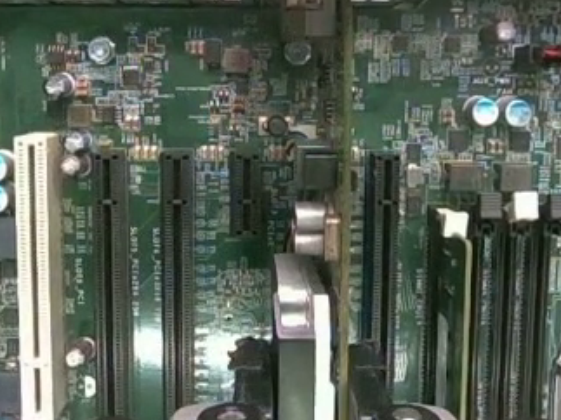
Where along the depth axis is the spot at pixel (44, 242), counting from the camera in mm? 199 millimeters
what is distance of the spot at pixel (442, 264) to the camera
Use mm. 206 millimeters
does the camera sit more than 300 millimeters from the spot at pixel (506, 70) nope
Let me know the depth of the spot at pixel (558, 306). Use mm. 219 millimeters
Estimate how far from the lens the spot at pixel (541, 118) is. Use mm. 208 millimeters
